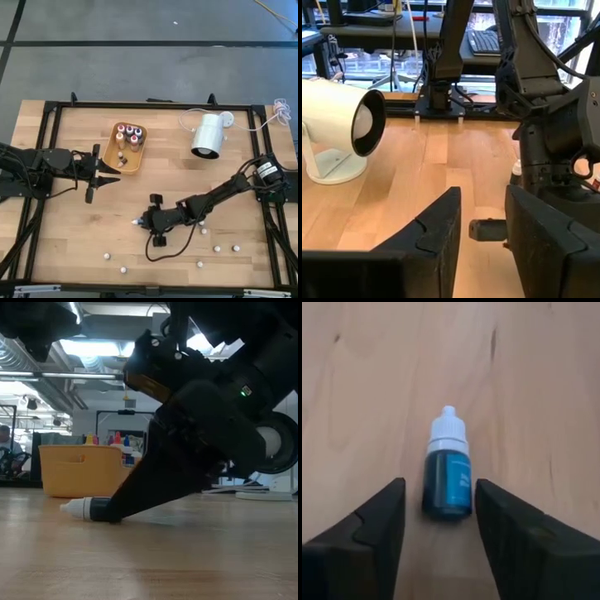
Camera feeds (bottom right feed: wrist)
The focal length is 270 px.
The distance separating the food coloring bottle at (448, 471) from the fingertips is 0.017 m.
